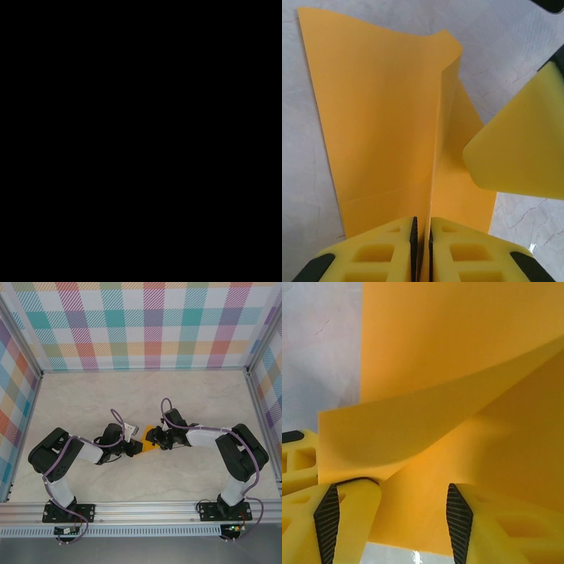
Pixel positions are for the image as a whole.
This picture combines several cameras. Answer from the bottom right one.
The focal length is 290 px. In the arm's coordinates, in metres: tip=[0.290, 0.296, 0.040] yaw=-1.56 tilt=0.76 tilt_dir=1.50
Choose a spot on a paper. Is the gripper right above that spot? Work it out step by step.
Paper: at (471, 309)
Spot straight below the gripper: (440, 460)
Gap right in the picture ≈ 0.007 m
Gap up in the picture ≈ 0.058 m
Picture right, in the arm's axes = (cos(yaw), sin(yaw)) = (cos(-1.56), sin(-1.56)) = (0.011, -1.000)
Picture up, in the arm's axes = (-sin(yaw), cos(yaw)) = (1.000, 0.011)
Move = gap right · picture right + gap up · picture up = 0.007 · (0.011, -1.000) + 0.058 · (1.000, 0.011) = (0.058, -0.006) m
New position = tip + move = (0.290, 0.296) + (0.058, -0.006) = (0.348, 0.290) m
Length of the move = √(0.058² + (-0.006)²) = 0.058 m
Lined up (within 0.02 m)? 0.058 ≥ 0.02, so no
